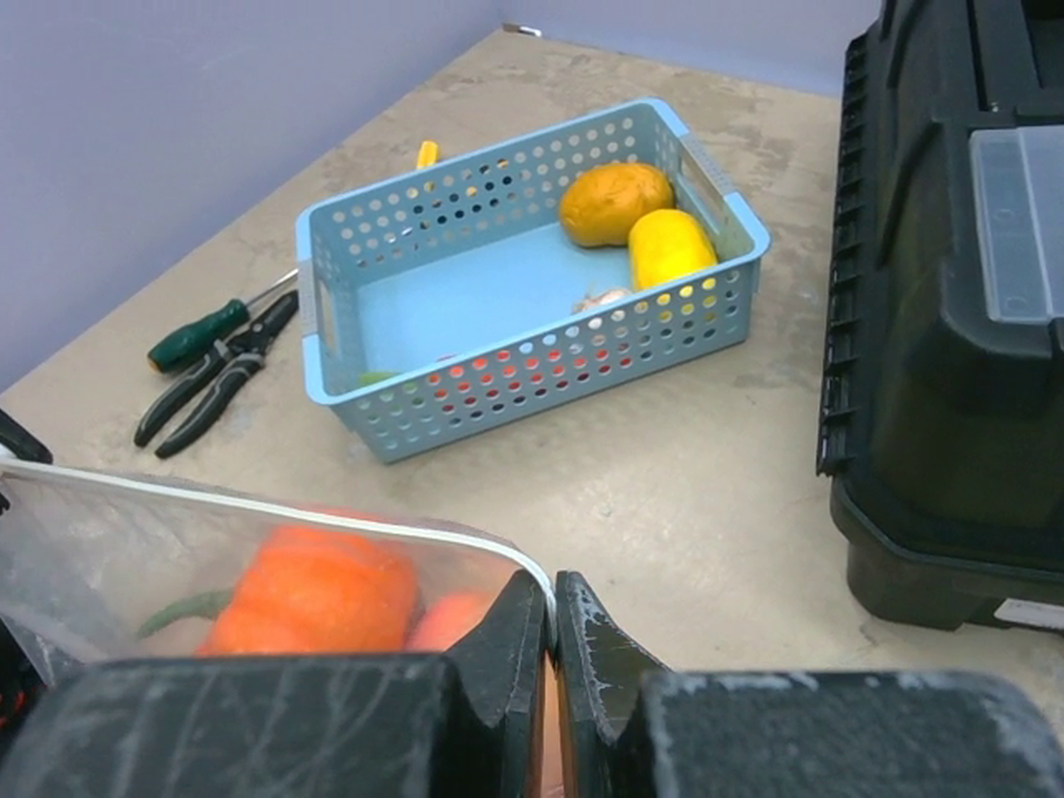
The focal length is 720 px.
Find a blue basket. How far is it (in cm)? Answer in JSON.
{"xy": [444, 270], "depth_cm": 60.5}
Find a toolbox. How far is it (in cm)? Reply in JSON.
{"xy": [1036, 386], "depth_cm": 21.4}
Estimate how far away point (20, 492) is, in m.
0.203
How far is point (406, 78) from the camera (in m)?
0.839
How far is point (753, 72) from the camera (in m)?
0.714
